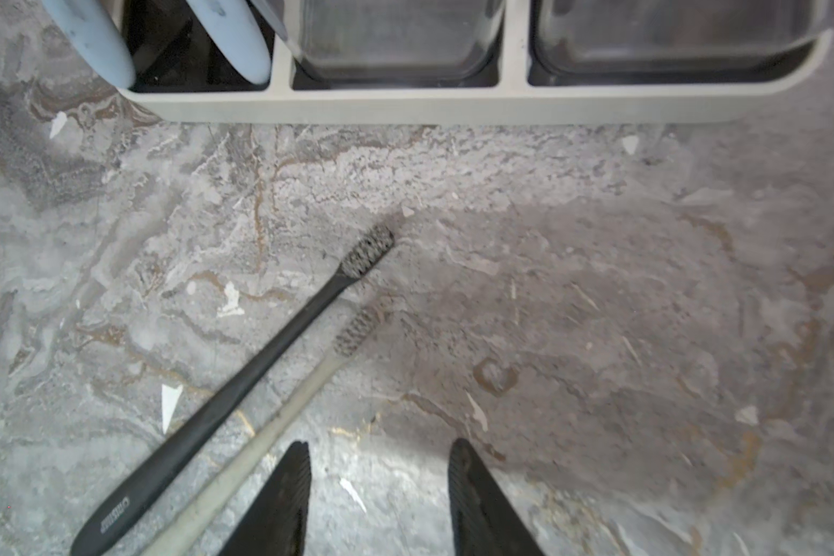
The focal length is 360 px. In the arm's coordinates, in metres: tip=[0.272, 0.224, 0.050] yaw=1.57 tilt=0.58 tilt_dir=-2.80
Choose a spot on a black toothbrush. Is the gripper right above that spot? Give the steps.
Black toothbrush: pixel (136, 493)
Spot straight below the gripper: (407, 413)
Error right in the picture ≈ -0.112 m
Error up in the picture ≈ -0.038 m
Picture right, in the arm's axes = (cos(yaw), sin(yaw)) = (cos(1.57), sin(1.57)) = (0.001, 1.000)
Picture up, in the arm's axes = (-sin(yaw), cos(yaw)) = (-1.000, 0.001)
Move = error right × picture right + error up × picture up = -0.112 × (0.001, 1.000) + (-0.038) × (-1.000, 0.001) = (0.038, -0.112) m
New position = tip + move = (0.272, 0.224) + (0.038, -0.112) = (0.310, 0.112) m
Distance to move = √(0.038² + (-0.112)²) = 0.118 m
Lined up (within 0.02 m)? 0.118 ≥ 0.02, so no
